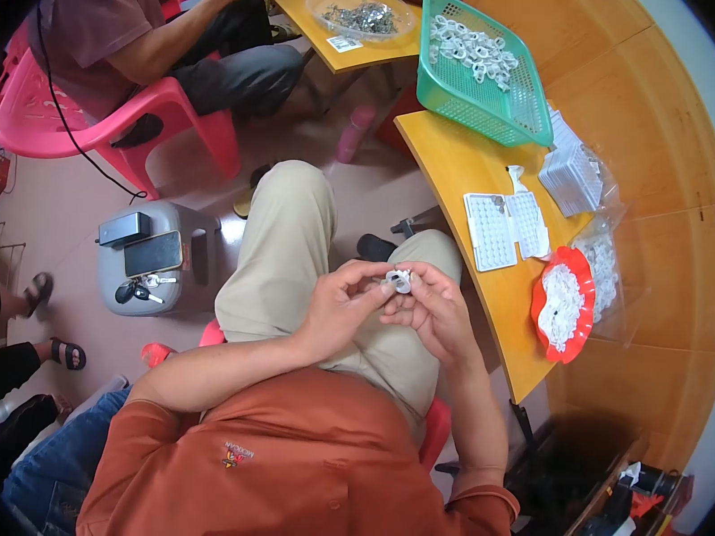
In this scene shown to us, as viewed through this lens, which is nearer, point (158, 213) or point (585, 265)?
point (585, 265)

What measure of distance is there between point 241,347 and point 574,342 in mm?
617

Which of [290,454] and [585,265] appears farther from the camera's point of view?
[585,265]

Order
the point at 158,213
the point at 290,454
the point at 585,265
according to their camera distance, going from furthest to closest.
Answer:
the point at 158,213 → the point at 585,265 → the point at 290,454

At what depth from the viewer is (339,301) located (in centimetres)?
29.9

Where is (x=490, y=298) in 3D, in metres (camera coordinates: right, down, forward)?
(0.231, 0.053, 0.434)

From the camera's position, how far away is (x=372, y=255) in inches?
35.82

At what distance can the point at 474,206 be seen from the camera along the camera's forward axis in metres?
0.42

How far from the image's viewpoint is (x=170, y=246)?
471 millimetres

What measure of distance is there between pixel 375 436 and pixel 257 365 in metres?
0.16

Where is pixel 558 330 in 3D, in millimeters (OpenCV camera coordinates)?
(410, 126, 439)

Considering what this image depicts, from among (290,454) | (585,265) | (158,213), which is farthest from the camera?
(158,213)

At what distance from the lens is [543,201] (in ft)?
1.65

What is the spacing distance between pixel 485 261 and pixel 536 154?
1.101 feet

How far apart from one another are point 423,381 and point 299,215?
345mm

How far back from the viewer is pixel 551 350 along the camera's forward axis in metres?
0.41

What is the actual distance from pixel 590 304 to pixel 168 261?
0.93 metres

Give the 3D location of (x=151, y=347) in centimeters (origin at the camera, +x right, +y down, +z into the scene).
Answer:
(-67.4, 25.6, 68.4)

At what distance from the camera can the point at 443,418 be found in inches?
16.51

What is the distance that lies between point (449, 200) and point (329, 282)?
25.5 cm

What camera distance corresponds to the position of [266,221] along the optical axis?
1.209 feet

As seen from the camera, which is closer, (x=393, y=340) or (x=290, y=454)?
(x=290, y=454)

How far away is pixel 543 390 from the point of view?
3.534 ft
